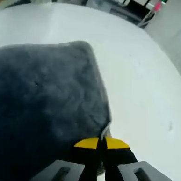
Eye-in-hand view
Query: I want to know how far pixel 112,20 is from the white table at 140,92. Round it. Write numbers in words.
Result: forty-five centimetres
Query: I want to know how far pixel 40,99 is from the grey towel at 27,111. Round it. Write numbers in words.
Result: two centimetres
Query: I want to know how far pixel 76,13 is from pixel 42,63. Round it. Write numbers in words.
Result: thirty-five centimetres
Query: I want to know how far pixel 99,173 is from pixel 20,117. Round it. Write numbers in words.
Result: eleven centimetres
Query: What's nearer the camera in this picture, the grey towel at 27,111 or the white table at 140,92?
Result: the grey towel
